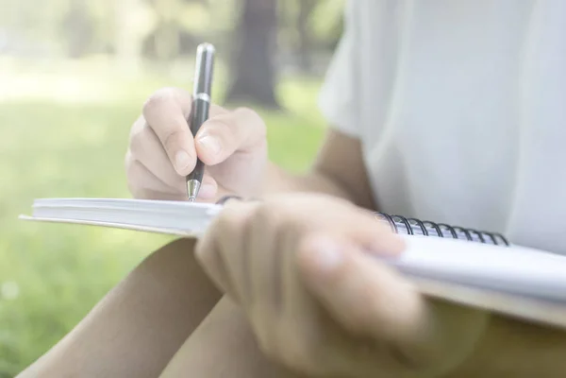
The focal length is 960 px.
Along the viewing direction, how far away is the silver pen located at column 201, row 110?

0.740 meters

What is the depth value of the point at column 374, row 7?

0.903 meters

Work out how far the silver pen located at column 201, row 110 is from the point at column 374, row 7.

0.246 meters

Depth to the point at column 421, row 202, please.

0.857 meters

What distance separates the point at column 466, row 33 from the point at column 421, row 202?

0.153 meters

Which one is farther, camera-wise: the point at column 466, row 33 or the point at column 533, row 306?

The point at column 466, row 33

